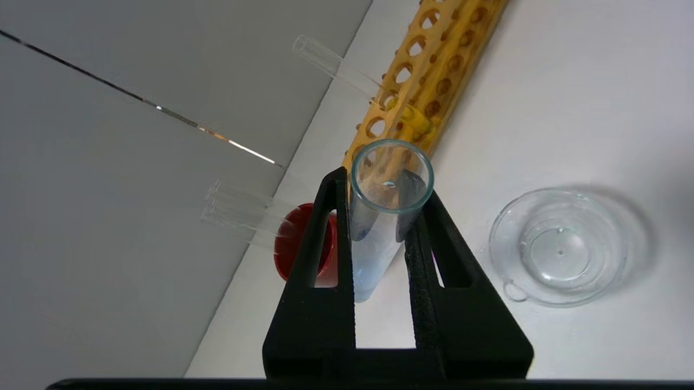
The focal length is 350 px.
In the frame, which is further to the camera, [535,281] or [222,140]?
[222,140]

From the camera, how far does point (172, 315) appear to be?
499 mm

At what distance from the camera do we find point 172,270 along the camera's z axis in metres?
0.472

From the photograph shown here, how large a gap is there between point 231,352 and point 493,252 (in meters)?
0.387

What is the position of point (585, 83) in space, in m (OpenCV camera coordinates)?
(0.218, -0.098, 0.312)

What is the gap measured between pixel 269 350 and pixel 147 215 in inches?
16.62

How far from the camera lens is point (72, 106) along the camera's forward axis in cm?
34.2

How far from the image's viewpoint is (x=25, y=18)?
0.989ft

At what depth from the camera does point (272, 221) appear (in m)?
0.520

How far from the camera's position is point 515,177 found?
12.86 inches

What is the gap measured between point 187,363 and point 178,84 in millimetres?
425

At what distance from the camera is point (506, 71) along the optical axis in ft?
1.192

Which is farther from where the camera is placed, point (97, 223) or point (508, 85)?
point (97, 223)

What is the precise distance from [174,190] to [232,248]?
0.134 meters

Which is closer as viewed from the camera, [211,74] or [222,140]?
[211,74]

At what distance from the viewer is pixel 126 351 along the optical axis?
0.471 meters

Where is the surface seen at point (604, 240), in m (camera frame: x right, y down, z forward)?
(0.204, 0.037, 0.270)
